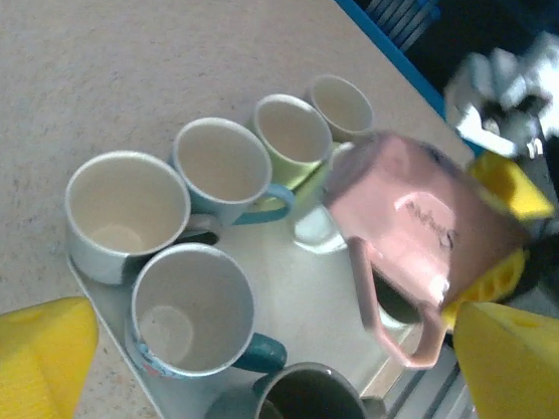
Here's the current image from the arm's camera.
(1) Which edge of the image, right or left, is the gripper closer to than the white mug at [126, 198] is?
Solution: Right.
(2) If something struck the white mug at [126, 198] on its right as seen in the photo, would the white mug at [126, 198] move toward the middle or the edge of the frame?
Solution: The edge.
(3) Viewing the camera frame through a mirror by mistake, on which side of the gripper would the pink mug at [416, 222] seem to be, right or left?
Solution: Left.
